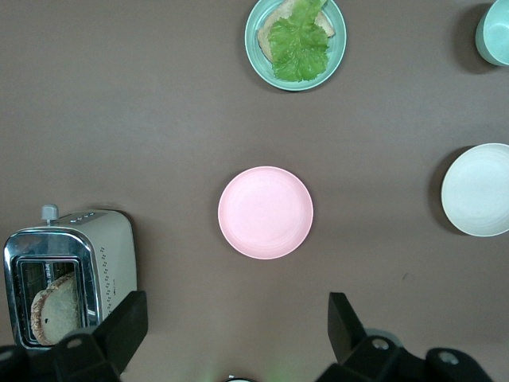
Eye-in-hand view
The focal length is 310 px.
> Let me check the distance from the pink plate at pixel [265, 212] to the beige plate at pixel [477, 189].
18.0 inches
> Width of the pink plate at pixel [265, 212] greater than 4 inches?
Yes
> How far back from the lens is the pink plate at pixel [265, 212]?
26.2 inches
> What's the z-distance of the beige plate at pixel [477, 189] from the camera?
25.8 inches
